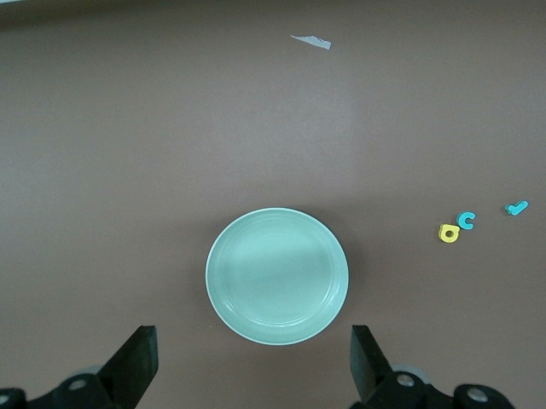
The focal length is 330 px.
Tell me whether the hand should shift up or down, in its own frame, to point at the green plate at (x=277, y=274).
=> The gripper should go down.
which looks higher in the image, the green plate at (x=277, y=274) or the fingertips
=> The green plate at (x=277, y=274) is higher in the image.
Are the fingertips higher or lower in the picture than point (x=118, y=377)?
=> The fingertips are higher in the picture.
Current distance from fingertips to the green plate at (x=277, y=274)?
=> Around 12.4 in, I'd say.
